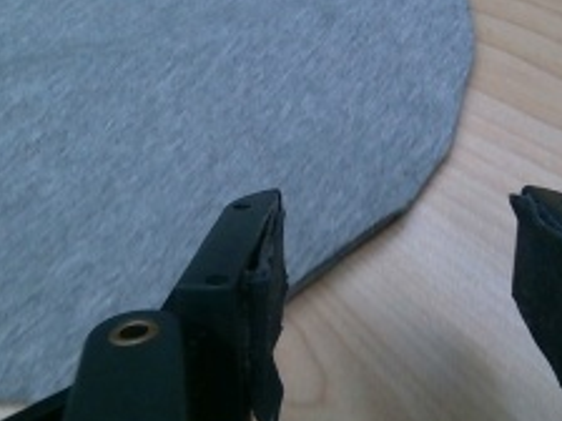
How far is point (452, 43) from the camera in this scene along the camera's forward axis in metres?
0.166

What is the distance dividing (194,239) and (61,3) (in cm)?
11.8

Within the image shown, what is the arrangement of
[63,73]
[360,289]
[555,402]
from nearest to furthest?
[555,402], [360,289], [63,73]

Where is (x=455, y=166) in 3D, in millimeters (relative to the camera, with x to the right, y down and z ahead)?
(48, -12, 145)

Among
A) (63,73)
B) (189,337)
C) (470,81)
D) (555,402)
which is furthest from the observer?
(63,73)

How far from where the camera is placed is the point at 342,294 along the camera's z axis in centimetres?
13.2

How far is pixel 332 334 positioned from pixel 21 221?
0.293 ft

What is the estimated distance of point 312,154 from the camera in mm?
153

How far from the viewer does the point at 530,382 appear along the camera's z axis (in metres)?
0.114

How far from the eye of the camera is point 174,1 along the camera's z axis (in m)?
0.196

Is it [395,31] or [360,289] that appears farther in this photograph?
[395,31]

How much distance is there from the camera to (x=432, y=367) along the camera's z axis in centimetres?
12.0

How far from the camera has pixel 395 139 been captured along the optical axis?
0.151 metres

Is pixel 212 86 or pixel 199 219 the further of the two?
pixel 212 86

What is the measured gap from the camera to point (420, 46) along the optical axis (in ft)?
0.550

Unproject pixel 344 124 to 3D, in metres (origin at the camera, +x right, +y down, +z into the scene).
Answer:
(0.019, -0.025, 0.157)

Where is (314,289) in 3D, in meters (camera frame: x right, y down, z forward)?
(0.009, 0.019, 0.134)

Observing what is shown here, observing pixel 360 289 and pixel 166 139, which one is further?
pixel 166 139

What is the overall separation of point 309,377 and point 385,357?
1.7 centimetres

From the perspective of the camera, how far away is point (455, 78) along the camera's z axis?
159 mm

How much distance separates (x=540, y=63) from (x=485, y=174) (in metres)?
0.047

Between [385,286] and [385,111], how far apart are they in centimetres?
5.4

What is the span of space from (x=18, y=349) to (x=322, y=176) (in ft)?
0.276
